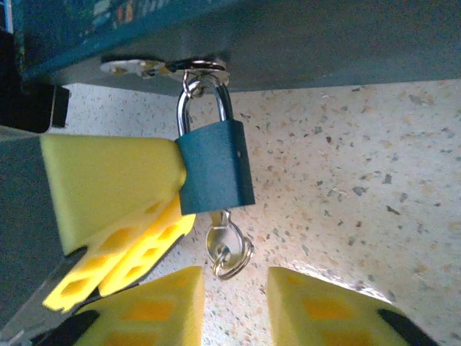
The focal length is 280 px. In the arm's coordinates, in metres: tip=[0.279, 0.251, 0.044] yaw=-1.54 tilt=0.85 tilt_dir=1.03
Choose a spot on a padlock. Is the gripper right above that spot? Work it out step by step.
Padlock: at (215, 167)
Going straight down, the gripper lands at: (292, 255)
Gap right in the image: about 0.006 m, after correcting for the viewing angle (in raw pixels, the point is left of the landing spot)
Gap up in the image: about 0.038 m
Image right, in the arm's axes = (cos(yaw), sin(yaw)) = (cos(-1.54), sin(-1.54)) = (0.031, -1.000)
Image up, in the arm's axes = (-sin(yaw), cos(yaw)) = (1.000, 0.031)
Move = gap right * image right + gap up * image up = 0.006 * (0.031, -1.000) + 0.038 * (1.000, 0.031) = (0.038, -0.005) m
New position = tip + move = (0.279, 0.251) + (0.038, -0.005) = (0.317, 0.246) m
Distance to move = sqrt(0.038^2 + (-0.005)^2) = 0.038 m
Lined up (within 0.02 m)? 0.038 >= 0.02, so no
